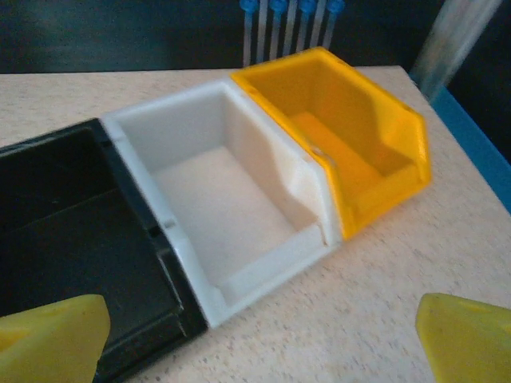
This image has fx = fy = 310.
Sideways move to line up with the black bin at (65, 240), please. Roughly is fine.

Left: 17 cm.

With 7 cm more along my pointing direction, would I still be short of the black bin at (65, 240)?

Yes.

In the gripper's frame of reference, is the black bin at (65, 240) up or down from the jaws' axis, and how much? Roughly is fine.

Down: 8 cm.

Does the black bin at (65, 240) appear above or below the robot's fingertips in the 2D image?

Above.

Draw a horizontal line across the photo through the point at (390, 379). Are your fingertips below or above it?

Above.

